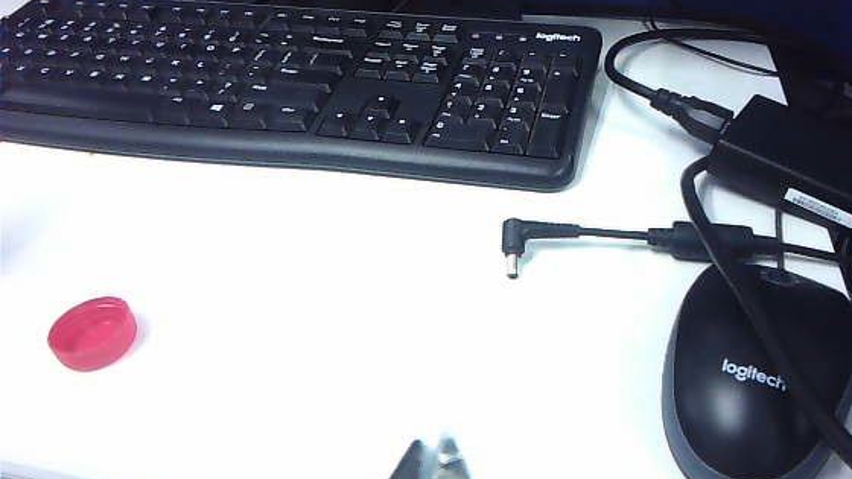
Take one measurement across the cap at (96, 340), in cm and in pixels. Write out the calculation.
Actual size ~ 3.0 cm
Opposite edges: (78, 304), (108, 365)
Size in pixels = sqrt((108 - 78)**2 + (365 - 304)**2) = 68 px
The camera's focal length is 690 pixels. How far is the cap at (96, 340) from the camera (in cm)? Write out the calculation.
Distance = focal length * actual size / size in pixels = 690 * 3.0 / 68 = 30.4 cm
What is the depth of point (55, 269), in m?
0.337
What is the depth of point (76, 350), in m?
0.281
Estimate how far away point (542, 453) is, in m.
0.253
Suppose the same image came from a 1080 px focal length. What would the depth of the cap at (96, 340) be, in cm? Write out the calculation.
Distance = focal length * actual size / size in pixels = 1080 * 3.0 / 68 = 47.6 cm
